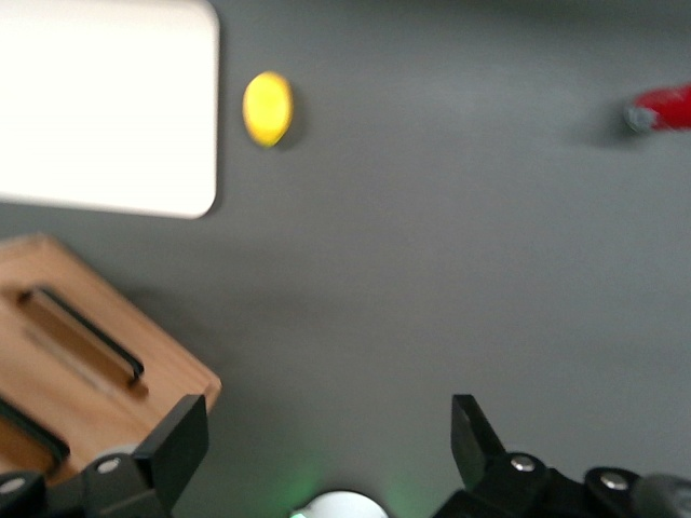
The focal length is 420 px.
> Relative to the camera, is the surface at x=579, y=204 farther off than the surface at x=308, y=395?
No
> Straight-line distance, the surface at x=61, y=367 to the surface at x=591, y=161? Roughly is fine.
28 inches
> What's the distance from my viewpoint to the surface at x=638, y=152? Roughly is fine.
21 inches
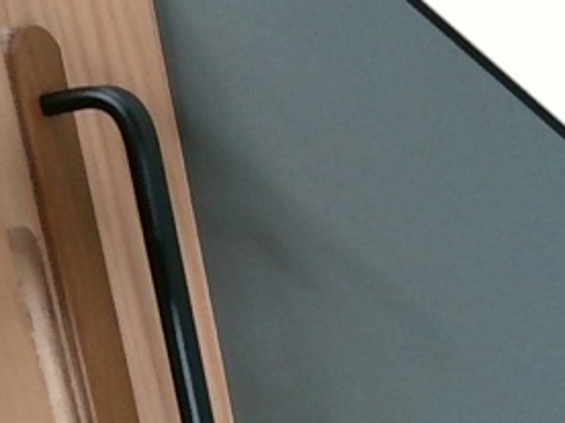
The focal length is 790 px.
> Relative to the camera, is the surface at x=334, y=109 farther off than the surface at x=168, y=240?
Yes
> Straight-line distance, the surface at x=490, y=411 to the surface at x=199, y=19? Roughly is fine.
9 inches
> What's the distance from my viewpoint to the surface at x=33, y=399? Roughly is fine.
8 inches
